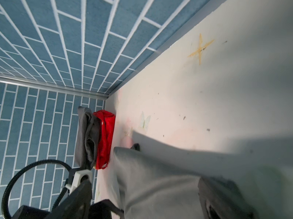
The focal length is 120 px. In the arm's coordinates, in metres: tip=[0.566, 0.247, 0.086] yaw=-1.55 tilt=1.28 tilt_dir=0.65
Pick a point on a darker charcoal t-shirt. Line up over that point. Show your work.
Darker charcoal t-shirt: pixel (85, 136)
Spot straight below the gripper: (194, 181)
Gap right in the picture ≈ -0.363 m
Gap up in the picture ≈ 0.114 m
Picture right, in the arm's axes = (cos(yaw), sin(yaw)) = (cos(-1.55), sin(-1.55)) = (0.021, -1.000)
Picture up, in the arm's axes = (-sin(yaw), cos(yaw)) = (1.000, 0.021)
Move = gap right × picture right + gap up × picture up = -0.363 × (0.021, -1.000) + 0.114 × (1.000, 0.021) = (0.106, 0.365) m
New position = tip + move = (0.566, 0.247) + (0.106, 0.365) = (0.672, 0.612) m
Length of the move = √(0.106² + 0.365²) = 0.380 m
Already lined up (within 0.02 m)? 0.380 ≥ 0.02, so no
